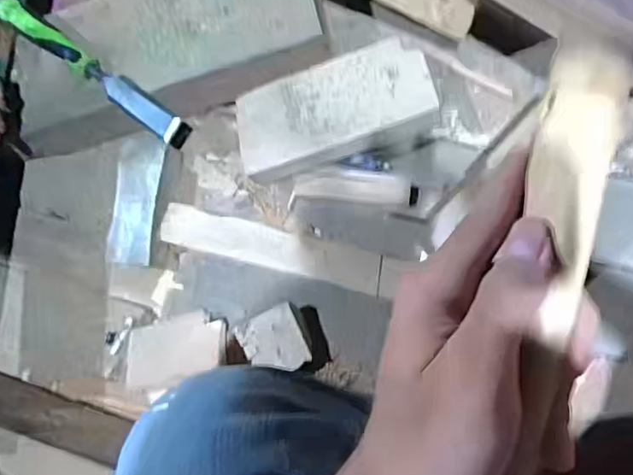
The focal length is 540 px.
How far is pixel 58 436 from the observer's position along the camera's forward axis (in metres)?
0.705

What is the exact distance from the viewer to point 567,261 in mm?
167

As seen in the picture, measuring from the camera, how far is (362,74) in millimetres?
679

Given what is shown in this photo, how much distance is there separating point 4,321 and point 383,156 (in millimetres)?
586

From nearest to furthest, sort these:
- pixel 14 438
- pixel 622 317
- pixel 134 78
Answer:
pixel 622 317, pixel 14 438, pixel 134 78

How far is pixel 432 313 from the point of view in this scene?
0.546ft

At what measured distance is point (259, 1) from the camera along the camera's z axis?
712 millimetres

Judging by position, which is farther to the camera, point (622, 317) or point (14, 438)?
point (14, 438)

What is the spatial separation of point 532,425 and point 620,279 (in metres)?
0.503

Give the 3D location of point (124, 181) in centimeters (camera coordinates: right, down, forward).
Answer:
(-23.9, -6.7, 77.4)

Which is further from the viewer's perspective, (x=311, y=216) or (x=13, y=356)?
(x=13, y=356)

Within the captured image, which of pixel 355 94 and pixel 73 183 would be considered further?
pixel 73 183

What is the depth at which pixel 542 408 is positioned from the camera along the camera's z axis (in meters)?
0.164

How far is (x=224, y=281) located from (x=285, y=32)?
1.048ft

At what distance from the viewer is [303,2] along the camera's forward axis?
692 mm

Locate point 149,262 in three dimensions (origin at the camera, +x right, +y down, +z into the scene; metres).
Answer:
(-0.207, 0.038, 0.754)

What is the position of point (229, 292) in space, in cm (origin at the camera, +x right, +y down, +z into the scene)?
(-10.6, 7.5, 73.1)

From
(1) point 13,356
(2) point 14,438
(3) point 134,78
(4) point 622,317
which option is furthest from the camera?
(1) point 13,356

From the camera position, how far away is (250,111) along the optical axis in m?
0.704

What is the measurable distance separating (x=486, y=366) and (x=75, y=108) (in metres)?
0.772

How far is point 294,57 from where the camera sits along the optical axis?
703mm

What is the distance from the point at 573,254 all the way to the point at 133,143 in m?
0.690

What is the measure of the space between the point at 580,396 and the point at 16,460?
65.2cm
